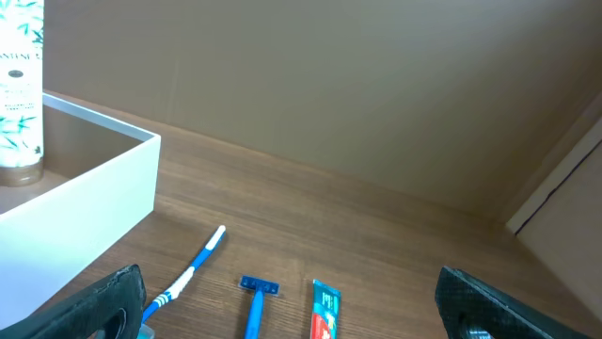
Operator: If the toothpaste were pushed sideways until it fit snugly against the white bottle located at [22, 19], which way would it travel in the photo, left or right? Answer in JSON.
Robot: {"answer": "left"}
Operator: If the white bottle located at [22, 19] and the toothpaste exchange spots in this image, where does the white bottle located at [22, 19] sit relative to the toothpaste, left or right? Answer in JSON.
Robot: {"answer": "right"}
